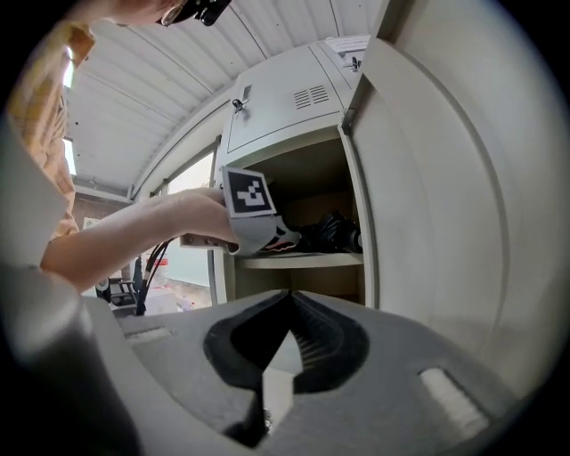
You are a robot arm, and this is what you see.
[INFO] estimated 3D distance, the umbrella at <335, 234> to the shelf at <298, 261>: 0.082 meters
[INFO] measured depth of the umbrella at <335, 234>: 0.228 meters
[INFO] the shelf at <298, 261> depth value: 0.243 meters
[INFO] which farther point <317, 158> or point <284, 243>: point <317, 158>
